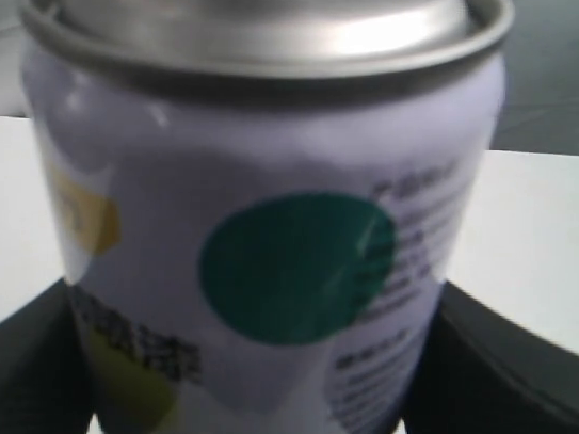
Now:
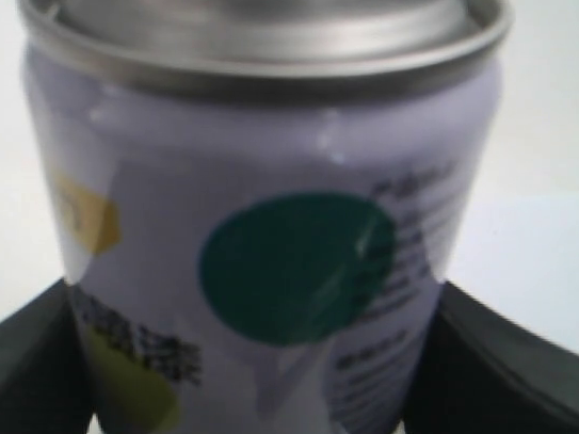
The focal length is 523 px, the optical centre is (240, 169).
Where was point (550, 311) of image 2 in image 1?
out of view
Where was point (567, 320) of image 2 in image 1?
out of view
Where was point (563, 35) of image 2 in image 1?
out of view
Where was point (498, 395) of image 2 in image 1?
on the gripper
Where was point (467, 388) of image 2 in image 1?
on the gripper
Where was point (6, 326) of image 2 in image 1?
on the gripper
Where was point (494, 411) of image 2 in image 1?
on the gripper
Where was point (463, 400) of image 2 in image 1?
on the gripper
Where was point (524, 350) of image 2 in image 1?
on the gripper
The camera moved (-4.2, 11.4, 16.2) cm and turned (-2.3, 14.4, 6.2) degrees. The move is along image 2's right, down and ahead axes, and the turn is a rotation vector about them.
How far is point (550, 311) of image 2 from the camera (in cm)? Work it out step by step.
In image 1: out of view, so can't triangulate
Estimated depth ≈ 20.4 cm
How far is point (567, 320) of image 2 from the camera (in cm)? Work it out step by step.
In image 1: out of view, so can't triangulate
Estimated depth ≈ 20.2 cm
